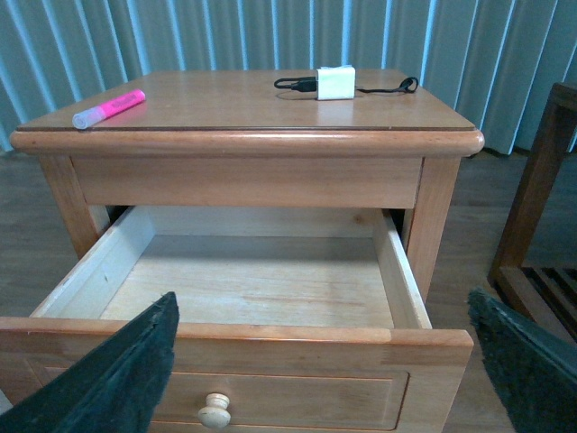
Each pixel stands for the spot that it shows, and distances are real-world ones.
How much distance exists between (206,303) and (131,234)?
15.0cm

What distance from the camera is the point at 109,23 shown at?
1.42m

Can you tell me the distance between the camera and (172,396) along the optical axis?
0.29 metres

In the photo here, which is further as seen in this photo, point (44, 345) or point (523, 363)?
point (44, 345)

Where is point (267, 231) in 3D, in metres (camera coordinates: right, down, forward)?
(-0.033, 0.016, 0.547)

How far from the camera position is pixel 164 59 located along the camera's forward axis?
1.51 meters

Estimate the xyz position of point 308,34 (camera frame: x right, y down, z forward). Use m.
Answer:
(0.079, -0.751, 1.439)

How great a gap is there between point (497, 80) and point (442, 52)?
0.919 ft

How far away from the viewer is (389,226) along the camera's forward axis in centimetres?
42.8

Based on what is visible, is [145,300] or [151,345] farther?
[145,300]

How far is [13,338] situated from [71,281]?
3.74 inches

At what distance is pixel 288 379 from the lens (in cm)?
26.8

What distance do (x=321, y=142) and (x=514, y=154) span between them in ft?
5.37

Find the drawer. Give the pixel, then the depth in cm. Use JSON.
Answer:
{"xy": [270, 332], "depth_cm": 25.0}

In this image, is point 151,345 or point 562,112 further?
point 562,112

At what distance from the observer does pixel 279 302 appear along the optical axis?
427mm

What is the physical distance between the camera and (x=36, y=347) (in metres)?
0.27

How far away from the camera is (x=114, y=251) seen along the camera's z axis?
0.44 meters
